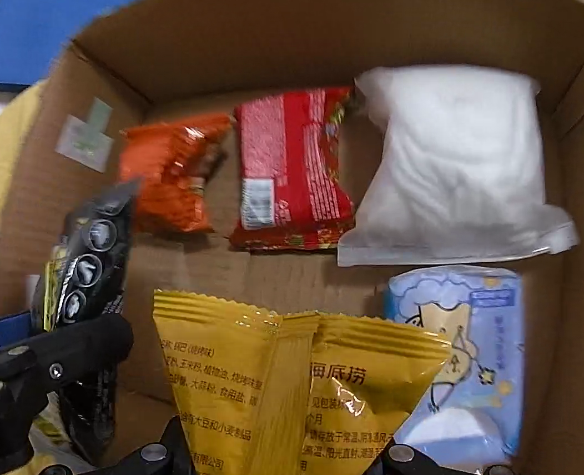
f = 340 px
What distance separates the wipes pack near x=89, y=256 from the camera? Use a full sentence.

Looking through the camera, the wipes pack near x=89, y=256 is about 12.5cm away.

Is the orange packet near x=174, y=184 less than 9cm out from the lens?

nope

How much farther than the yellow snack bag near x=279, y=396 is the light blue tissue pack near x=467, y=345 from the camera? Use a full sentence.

The depth gap between the yellow snack bag near x=279, y=396 and the farther light blue tissue pack near x=467, y=345 is 8.3cm.

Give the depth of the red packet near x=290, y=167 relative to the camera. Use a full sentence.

Seen from the camera, the red packet near x=290, y=167 lies at a depth of 20.4cm.

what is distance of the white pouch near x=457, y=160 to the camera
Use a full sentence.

From the look of it, the white pouch near x=457, y=160 is 15.3cm from the camera.

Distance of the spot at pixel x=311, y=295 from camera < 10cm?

nope

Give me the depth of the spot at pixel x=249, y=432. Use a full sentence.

The range from the camera to the spot at pixel x=249, y=432 is 6.8cm.

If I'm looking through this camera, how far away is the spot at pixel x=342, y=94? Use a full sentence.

Along the camera's viewing axis, the spot at pixel x=342, y=94 is 21.2cm out.

